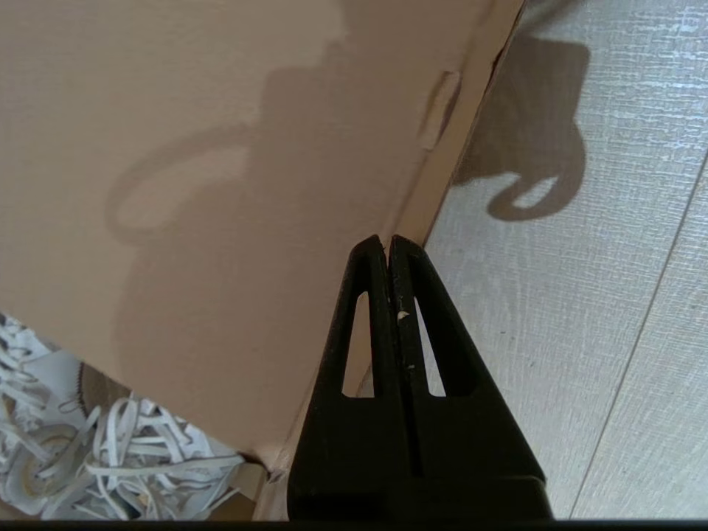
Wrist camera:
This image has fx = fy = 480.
### For this photo, is the spot at pixel 549,146 or the spot at pixel 276,151 closer to the camera?
spot at pixel 276,151

### What's the distance to the spot at pixel 102,113 from the camera position, in millimetres? Just the number.
192

### What's the depth to the spot at pixel 271,229, in millimetres? Just the number.
181

### distance camera the spot at pixel 180,282
Report lengths in millimetres. Just the number.
196

### I want to know how far the spot at pixel 189,307 is from the camera. Report lengths in millimetres. Just the number.
197

### Calculate the distance from the spot at pixel 549,146 to the spot at pixel 271,229. Report lengths in millimetres. Just the number.
135

